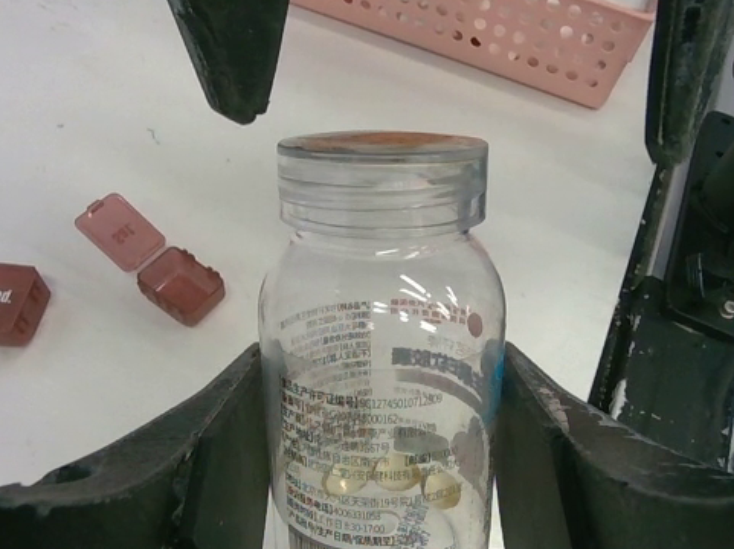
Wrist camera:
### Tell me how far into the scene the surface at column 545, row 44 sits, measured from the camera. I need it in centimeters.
It's roughly 41.5 centimeters from the lens.

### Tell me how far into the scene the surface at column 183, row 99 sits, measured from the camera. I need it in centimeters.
It's roughly 41.2 centimeters from the lens.

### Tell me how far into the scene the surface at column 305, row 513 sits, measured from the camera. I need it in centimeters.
It's roughly 11.4 centimeters from the lens.

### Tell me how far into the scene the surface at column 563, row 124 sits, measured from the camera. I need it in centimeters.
It's roughly 42.9 centimeters from the lens.

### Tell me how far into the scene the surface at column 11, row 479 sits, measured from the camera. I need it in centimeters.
It's roughly 26.6 centimeters from the lens.

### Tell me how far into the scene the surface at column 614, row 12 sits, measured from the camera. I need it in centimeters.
It's roughly 37.8 centimeters from the lens.

